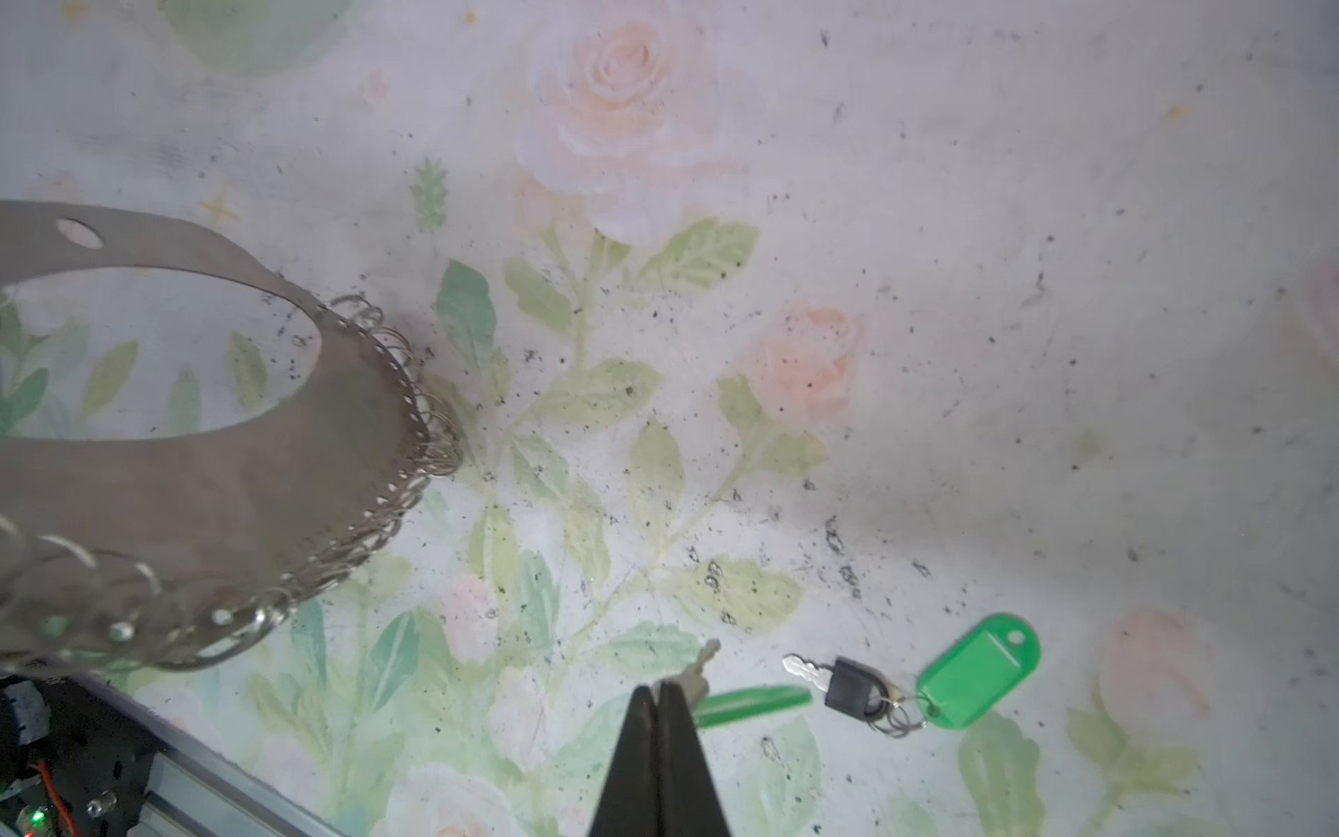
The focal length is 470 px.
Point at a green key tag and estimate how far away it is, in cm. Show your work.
Location: (992, 658)
Edge pixels: (924, 716), (1030, 627)
Size in the image = √((1030 - 924)² + (716 - 627)²) = 138 px
Actual size ≈ 5.0 cm
Depth = focal length · actual size / size in the image = 470 · 5.0 / 138 = 17.0 cm
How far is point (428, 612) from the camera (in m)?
0.233
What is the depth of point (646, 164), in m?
0.212
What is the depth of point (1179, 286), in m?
0.168
